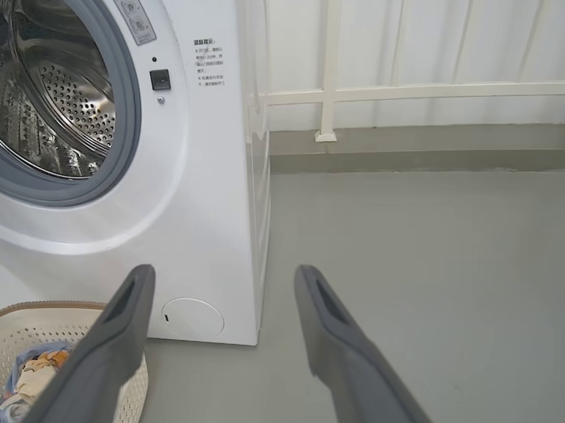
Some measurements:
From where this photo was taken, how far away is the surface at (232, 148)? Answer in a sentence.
I'd estimate 39.5 cm.
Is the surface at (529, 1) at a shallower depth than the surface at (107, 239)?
No
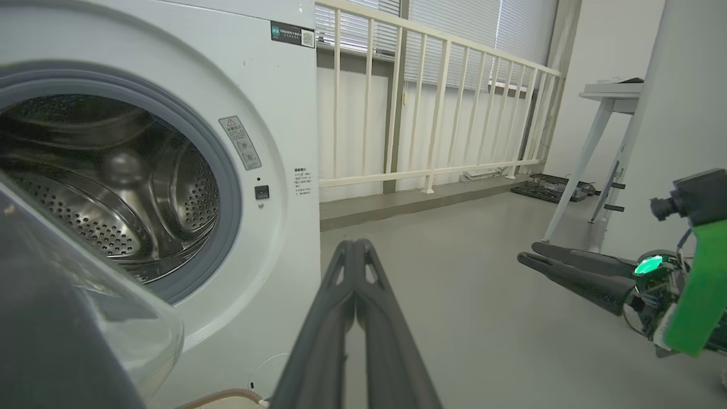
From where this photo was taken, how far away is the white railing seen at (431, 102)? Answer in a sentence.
I'd estimate 158.3 cm.
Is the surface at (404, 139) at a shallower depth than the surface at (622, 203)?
No
